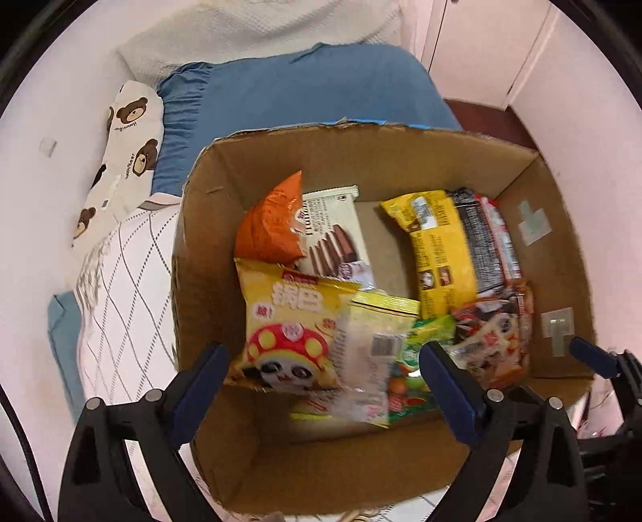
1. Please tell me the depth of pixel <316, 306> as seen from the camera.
14.4 centimeters
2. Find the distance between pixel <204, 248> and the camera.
14.5 centimeters
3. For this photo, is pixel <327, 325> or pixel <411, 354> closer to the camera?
Pixel <327, 325>
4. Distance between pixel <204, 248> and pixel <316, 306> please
8.1 centimeters
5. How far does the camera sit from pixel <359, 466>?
12.7 centimeters
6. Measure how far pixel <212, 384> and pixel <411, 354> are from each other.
15.0 centimeters
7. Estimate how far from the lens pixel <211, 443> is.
10.3 centimeters
